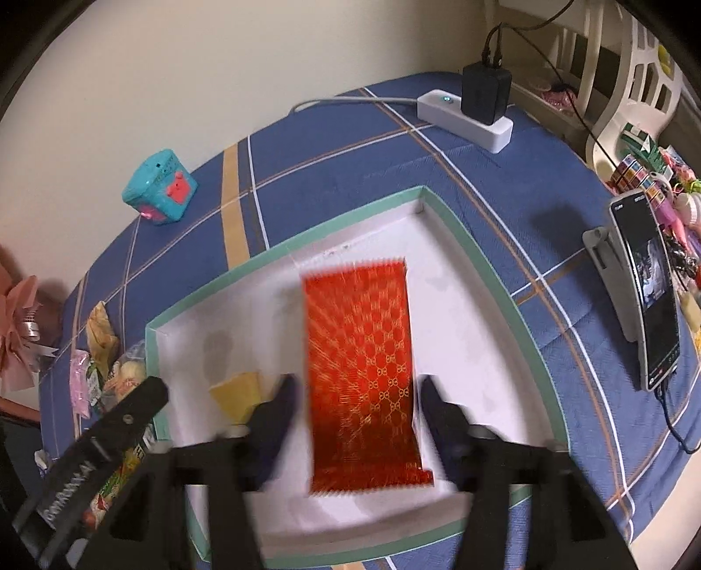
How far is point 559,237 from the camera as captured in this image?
7.34 inches

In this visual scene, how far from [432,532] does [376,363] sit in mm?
122

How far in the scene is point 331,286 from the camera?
5.24 inches

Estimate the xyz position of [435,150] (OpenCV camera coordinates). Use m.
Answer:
(0.087, -0.171, 0.246)

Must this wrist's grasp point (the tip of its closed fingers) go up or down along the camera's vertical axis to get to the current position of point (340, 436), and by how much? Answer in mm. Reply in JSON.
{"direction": "down", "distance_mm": 19}

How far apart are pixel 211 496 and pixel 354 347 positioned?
0.09 meters

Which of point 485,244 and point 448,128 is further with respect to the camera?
point 448,128

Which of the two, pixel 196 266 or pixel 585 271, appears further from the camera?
pixel 196 266

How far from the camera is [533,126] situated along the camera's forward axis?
242 millimetres

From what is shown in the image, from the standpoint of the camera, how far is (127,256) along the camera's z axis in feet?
1.01

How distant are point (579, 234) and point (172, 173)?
47.2 cm

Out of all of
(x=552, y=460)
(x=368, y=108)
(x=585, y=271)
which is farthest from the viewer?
(x=368, y=108)

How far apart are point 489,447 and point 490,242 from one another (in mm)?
178

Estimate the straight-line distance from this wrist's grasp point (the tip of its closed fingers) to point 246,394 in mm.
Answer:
88

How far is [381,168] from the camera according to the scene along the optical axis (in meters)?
0.25

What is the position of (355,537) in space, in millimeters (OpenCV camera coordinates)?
(0, 163, 141)

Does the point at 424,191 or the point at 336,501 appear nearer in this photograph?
the point at 336,501

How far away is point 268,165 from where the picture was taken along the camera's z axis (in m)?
0.29

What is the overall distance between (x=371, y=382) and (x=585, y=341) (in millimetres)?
180

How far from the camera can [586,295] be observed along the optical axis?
0.541ft

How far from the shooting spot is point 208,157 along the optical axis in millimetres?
338

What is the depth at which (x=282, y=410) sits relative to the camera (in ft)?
0.29

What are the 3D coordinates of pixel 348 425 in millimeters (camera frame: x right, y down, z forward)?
(-3, 50, 108)

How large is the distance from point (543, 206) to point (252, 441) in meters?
0.29

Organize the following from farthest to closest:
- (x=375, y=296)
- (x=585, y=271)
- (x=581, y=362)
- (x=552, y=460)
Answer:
(x=585, y=271)
(x=581, y=362)
(x=375, y=296)
(x=552, y=460)

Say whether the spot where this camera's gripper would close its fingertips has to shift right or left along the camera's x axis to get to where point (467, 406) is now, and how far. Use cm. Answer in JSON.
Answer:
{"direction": "right", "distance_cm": 7.4}

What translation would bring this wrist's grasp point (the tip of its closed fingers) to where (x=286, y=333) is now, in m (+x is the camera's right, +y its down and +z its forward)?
(-0.055, -0.017, 0.076)
